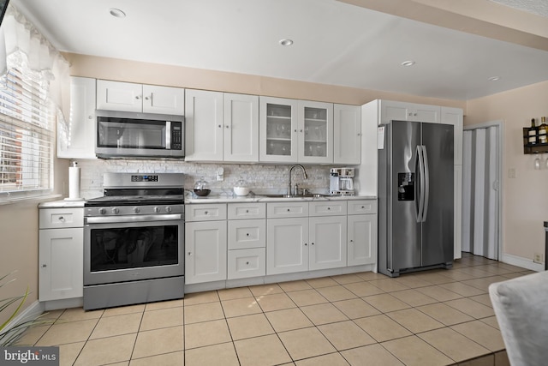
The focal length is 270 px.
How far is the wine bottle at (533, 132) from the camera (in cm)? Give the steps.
Endpoints: (533, 118), (531, 144)
True span ≈ 34.1 cm
Span in the image = √((533 - 531)² + (144 - 118)²) = 26 px
Distance = focal length × true span / span in the image = 270 × 34.1 / 26 = 354.1 cm
